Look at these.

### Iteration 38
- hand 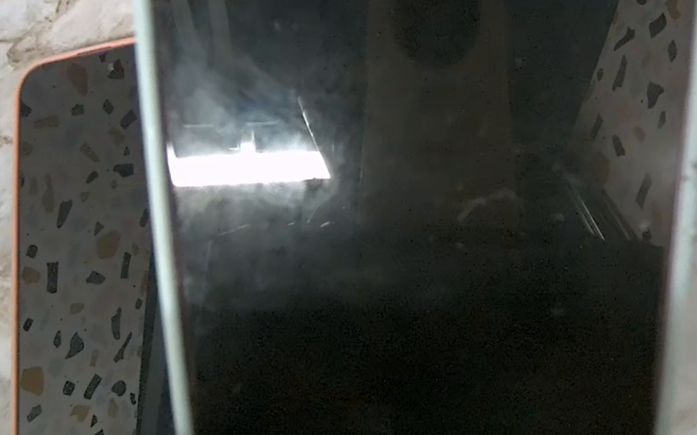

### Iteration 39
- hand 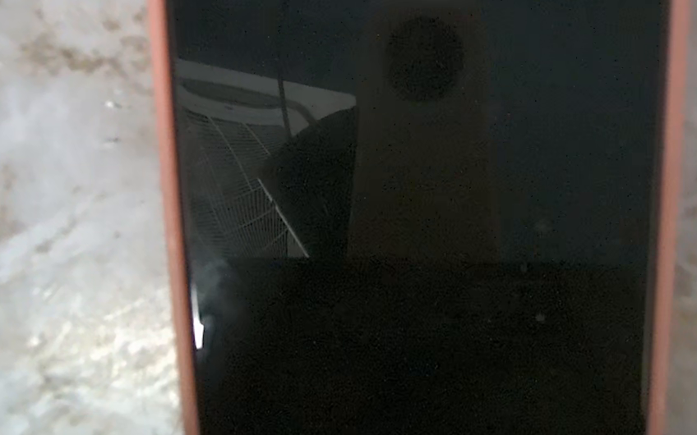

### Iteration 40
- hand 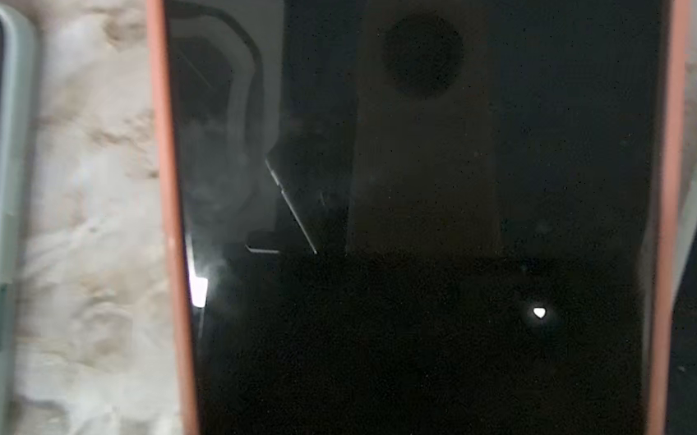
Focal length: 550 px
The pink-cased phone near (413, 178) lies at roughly 0.080 m from the camera.
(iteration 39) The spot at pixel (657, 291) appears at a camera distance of 0.080 m.
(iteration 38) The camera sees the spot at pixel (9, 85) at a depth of 0.250 m.
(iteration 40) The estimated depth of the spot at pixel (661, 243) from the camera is 0.077 m.
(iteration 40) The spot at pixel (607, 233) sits 0.078 m from the camera.
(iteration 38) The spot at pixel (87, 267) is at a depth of 0.220 m.
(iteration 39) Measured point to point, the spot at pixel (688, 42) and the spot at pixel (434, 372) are 0.063 m apart.
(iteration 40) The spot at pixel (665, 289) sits 0.078 m from the camera.
